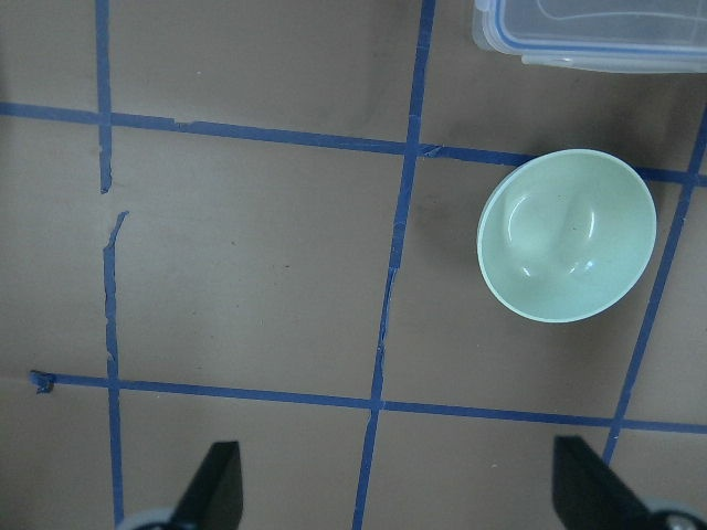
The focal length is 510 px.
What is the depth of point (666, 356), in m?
0.482
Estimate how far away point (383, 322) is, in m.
0.467
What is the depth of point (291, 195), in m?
0.430
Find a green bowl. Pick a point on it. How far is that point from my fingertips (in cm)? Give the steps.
Where the fingertips would meet: at (393, 449), depth ≈ 16.0 cm
Green bowl: at (566, 242), depth ≈ 43.9 cm
Ahead = object depth − fingertip depth = 43.9 − 16.0 = 27.9 cm
Right of the fingertips ≈ 16.8 cm
Down from the fingertips ≈ -7.7 cm
Total distance = √(ahead² + right² + down²) = √(27.9² + 16.8² + (-7.7)²) = 33.5 cm
